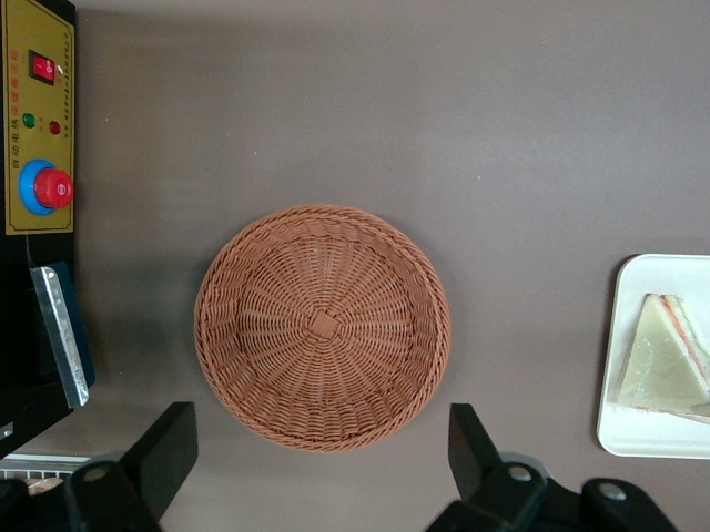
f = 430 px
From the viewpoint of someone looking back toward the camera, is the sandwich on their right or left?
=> left
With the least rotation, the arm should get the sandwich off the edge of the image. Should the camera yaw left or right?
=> left
